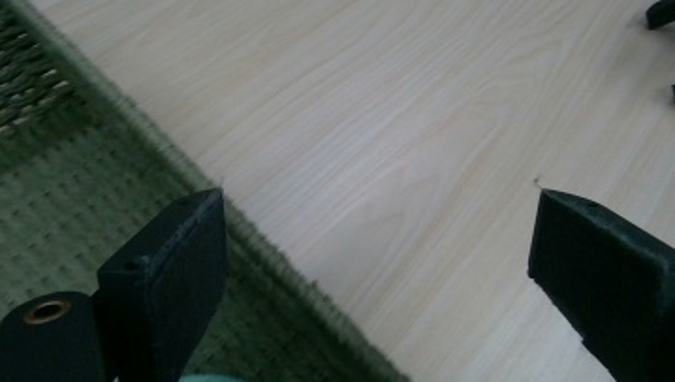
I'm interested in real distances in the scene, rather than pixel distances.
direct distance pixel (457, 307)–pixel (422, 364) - 40 mm
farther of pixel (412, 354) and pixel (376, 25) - pixel (376, 25)
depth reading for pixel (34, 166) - 266 mm
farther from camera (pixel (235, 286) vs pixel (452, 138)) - pixel (452, 138)
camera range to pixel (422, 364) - 226 mm
